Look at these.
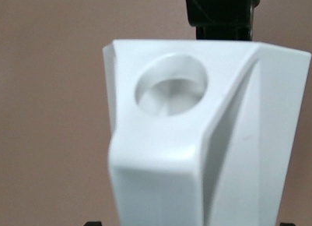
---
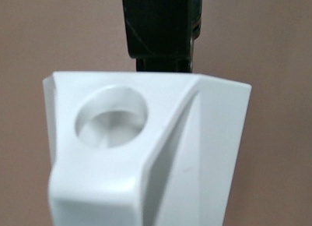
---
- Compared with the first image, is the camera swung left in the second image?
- No
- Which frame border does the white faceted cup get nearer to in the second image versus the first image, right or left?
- Left
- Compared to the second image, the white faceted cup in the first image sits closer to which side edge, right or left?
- Right
